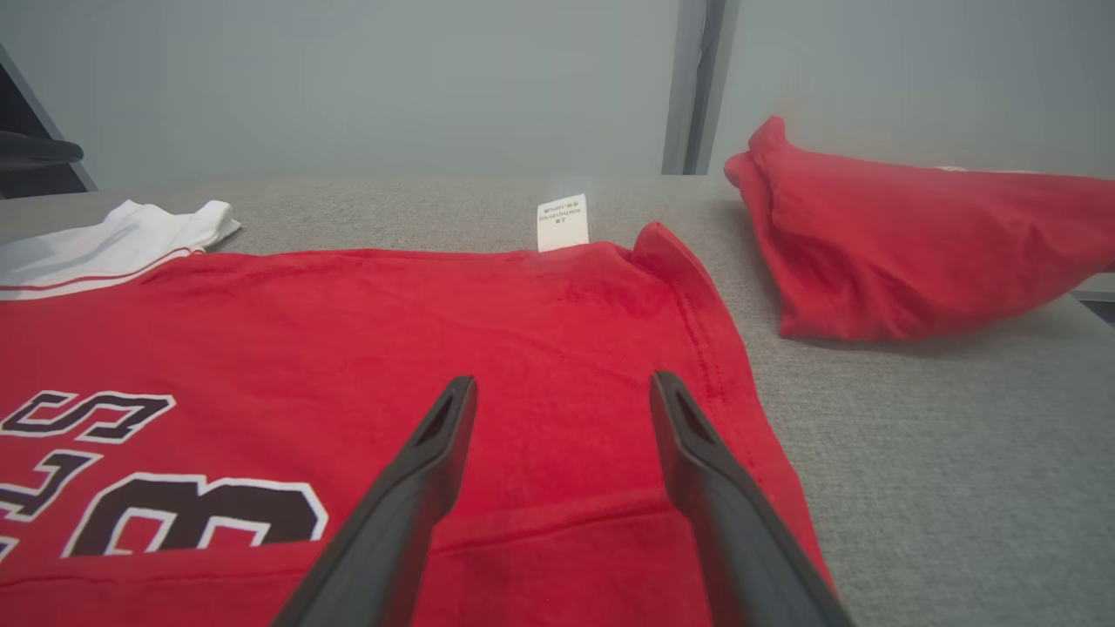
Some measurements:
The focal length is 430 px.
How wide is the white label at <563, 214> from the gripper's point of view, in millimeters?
Just about 25 millimeters.
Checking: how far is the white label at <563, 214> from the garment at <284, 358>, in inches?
It's about 6 inches.
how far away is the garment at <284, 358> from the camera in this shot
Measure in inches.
Around 7 inches.
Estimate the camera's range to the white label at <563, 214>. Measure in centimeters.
22 centimeters from the camera.
